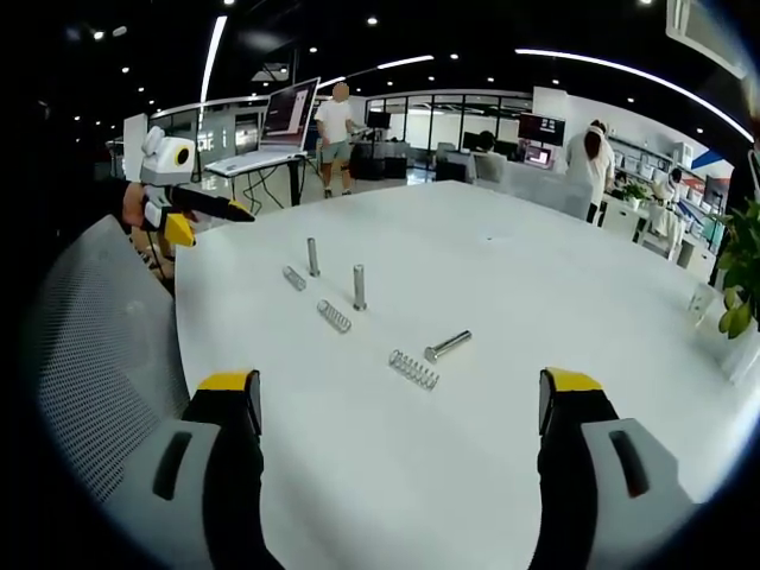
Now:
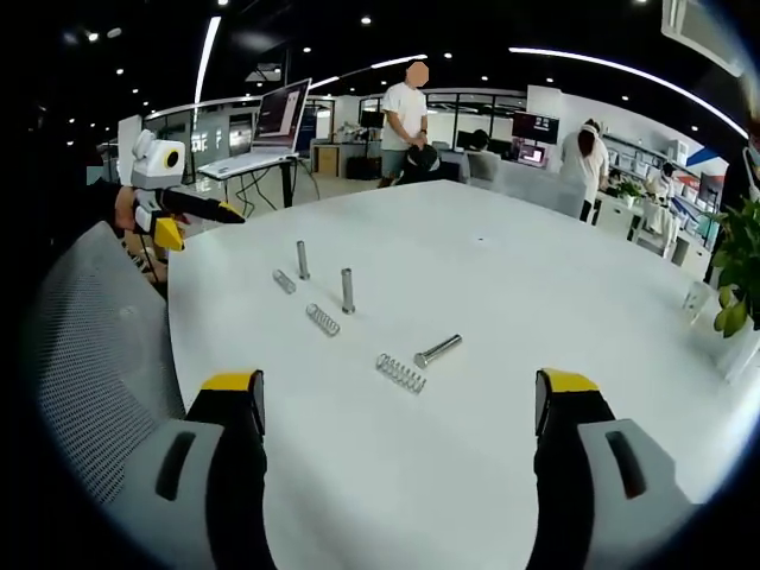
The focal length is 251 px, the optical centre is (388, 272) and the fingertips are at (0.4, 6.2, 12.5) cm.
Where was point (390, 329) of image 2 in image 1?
[399, 326]
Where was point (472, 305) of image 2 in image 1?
[479, 303]
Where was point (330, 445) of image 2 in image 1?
[341, 442]
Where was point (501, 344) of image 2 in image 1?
[508, 342]
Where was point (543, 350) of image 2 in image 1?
[548, 349]
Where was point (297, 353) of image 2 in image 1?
[307, 349]
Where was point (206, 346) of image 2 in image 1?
[212, 342]
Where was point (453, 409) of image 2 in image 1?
[463, 404]
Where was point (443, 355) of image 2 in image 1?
[452, 350]
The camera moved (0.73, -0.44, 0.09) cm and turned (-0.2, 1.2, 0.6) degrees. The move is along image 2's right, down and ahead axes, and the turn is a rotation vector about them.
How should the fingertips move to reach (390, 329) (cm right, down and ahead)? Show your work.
Match in image 1: (399, 326)
Lens distortion: small
With the camera's turn undone = (399, 326) rotated by (0.2, -1.2, -0.6) degrees = (394, 325)
Shift in x = 394 - 390 = 4 px, too small to triangulate
Estimated depth ≈ 30.0 cm
Right of the camera ≈ 0.2 cm
Down from the camera ≈ 7.0 cm
Offset = (right, down, depth) - fingertips = (0.2, 7.0, 30.0) - (0.4, 6.2, 12.5) = (-0.2, 0.8, 17.5) cm
Is that point where the fingertips would close? no
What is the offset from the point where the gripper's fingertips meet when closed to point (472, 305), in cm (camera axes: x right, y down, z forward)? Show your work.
Match in image 1: (479, 303)
Lens distortion: small
With the camera's turn undone = (479, 303) rotated by (0.2, -1.2, -0.6) degrees = (473, 301)
Shift in y = 301 - 305 = -4 px, too small to triangulate
Estimated depth ≈ 35.4 cm
Right of the camera ≈ 12.3 cm
Down from the camera ≈ 4.9 cm
Offset = (right, down, depth) - fingertips = (12.3, 4.9, 35.4) - (0.4, 6.2, 12.5) = (11.9, -1.3, 22.9) cm
Is that point where the fingertips would close? no
